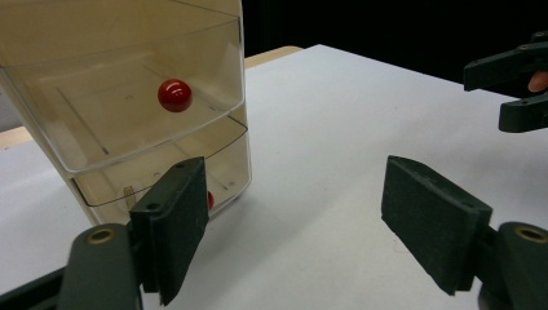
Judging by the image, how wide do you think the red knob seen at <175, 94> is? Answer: 16 millimeters wide.
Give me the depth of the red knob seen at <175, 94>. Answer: That's 142 millimeters.
